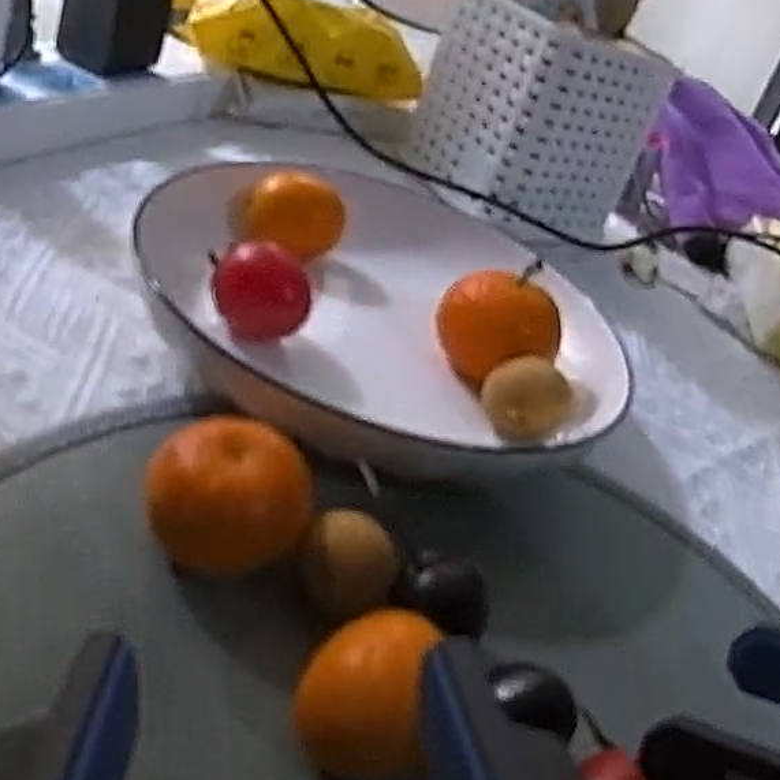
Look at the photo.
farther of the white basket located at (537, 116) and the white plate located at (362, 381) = white basket
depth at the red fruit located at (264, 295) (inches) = 9.6
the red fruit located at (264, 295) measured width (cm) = 2.9
